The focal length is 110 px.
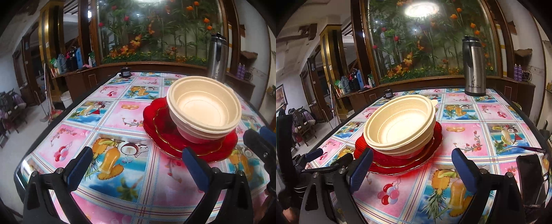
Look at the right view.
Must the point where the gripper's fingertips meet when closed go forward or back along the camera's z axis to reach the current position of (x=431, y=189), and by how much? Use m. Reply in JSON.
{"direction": "forward", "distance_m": 0.020}

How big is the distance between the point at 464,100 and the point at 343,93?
6.674 ft

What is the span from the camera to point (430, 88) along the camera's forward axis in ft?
2.274

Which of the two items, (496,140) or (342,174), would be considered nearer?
(342,174)

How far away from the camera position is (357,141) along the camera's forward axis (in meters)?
0.235

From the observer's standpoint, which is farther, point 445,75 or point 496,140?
point 445,75

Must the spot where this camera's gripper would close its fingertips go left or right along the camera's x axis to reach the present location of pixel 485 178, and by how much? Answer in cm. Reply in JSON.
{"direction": "right", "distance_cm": 5.6}

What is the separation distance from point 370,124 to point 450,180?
7.81 inches

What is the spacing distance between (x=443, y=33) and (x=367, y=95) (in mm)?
1431

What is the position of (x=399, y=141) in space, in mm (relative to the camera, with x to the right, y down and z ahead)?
(-19, 32, 153)

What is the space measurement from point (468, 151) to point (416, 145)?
126mm

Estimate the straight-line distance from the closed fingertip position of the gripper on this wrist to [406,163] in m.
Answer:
0.067

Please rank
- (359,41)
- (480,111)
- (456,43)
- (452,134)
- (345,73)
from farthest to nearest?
(345,73)
(359,41)
(456,43)
(480,111)
(452,134)

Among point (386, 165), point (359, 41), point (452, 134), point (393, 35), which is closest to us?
point (386, 165)

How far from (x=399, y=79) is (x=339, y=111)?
168.3cm

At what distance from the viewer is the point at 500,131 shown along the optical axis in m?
0.220

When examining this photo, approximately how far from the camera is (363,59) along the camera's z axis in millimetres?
1438

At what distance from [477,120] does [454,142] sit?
5.15 inches

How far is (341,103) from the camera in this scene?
1.904 m

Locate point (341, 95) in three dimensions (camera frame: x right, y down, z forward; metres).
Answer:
(-1.383, -0.451, 1.712)

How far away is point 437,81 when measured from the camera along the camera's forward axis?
1255 millimetres

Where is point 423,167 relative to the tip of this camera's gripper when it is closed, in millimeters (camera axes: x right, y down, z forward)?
(22, 61, 67)

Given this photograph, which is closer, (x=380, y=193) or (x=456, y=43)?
(x=380, y=193)

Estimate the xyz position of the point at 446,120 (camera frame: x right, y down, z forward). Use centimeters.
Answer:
(10.9, 0.6, 32.6)

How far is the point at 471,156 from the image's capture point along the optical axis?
7.46 inches

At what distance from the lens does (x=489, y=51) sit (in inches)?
34.67

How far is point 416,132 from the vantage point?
15.5cm
